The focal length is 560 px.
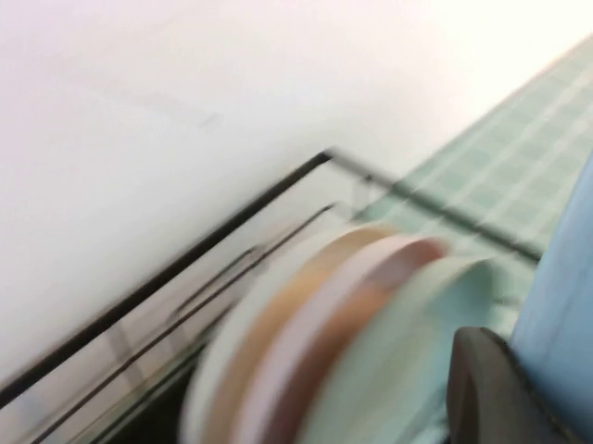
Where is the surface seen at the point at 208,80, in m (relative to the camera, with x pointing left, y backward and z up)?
(0.063, -0.395, 0.103)

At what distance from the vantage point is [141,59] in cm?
35.1

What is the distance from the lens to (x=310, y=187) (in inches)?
21.02

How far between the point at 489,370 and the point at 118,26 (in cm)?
30.8

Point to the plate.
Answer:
[565,306]

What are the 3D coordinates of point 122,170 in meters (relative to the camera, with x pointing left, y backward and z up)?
(0.118, -0.379, 0.038)

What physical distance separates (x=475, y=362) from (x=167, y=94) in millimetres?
323

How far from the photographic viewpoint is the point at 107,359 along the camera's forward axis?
446 millimetres

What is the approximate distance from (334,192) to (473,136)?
0.285 meters

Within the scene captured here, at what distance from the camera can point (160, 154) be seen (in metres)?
0.395

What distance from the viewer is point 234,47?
39.6 cm

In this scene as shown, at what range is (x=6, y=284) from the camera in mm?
361

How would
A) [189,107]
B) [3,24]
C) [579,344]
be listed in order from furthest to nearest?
[189,107] → [3,24] → [579,344]

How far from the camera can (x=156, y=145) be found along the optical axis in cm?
38.9

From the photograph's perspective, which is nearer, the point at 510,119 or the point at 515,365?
the point at 515,365

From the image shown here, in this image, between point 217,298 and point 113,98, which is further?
point 217,298

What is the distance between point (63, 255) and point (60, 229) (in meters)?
0.020

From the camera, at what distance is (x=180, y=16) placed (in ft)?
1.166
